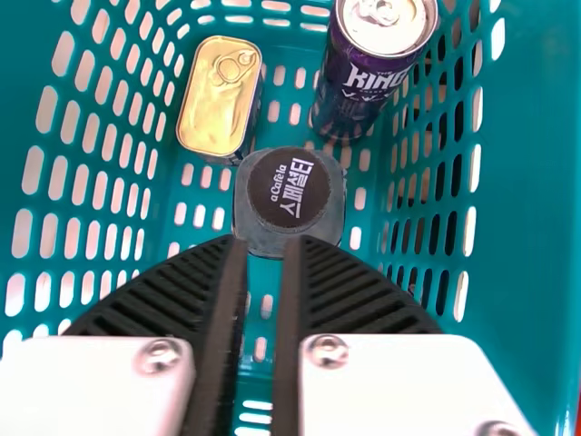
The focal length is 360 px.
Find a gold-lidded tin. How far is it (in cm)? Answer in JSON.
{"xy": [219, 94], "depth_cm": 28.5}
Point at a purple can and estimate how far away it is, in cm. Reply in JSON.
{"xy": [363, 77], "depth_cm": 20.2}
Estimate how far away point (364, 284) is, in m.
0.10
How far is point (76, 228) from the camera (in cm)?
22.4
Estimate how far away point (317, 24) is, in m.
0.31
